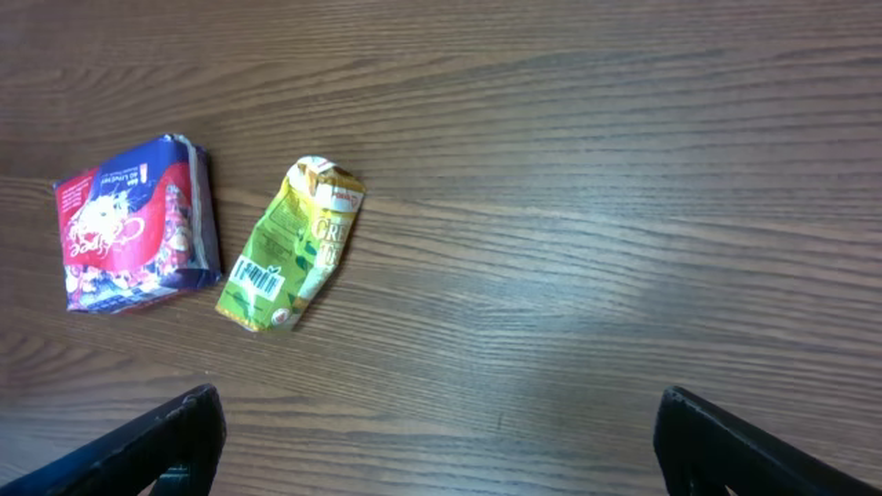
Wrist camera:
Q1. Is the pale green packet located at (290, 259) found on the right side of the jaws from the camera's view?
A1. No.

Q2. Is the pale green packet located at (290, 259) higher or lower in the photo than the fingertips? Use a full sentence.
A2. In the photo, the pale green packet located at (290, 259) appears higher than the fingertips.

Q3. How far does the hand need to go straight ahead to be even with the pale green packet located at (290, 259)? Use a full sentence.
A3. The along-axis distance from the fingertips to the pale green packet located at (290, 259) works out to 22.4 cm.

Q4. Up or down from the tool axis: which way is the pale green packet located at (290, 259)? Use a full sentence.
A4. In the gripper frame, pointing straight at the pale green packet located at (290, 259) requires the gripper to move down.

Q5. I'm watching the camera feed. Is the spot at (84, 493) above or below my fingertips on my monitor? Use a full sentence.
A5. The spot at (84, 493) appears below the fingertips in the photo.

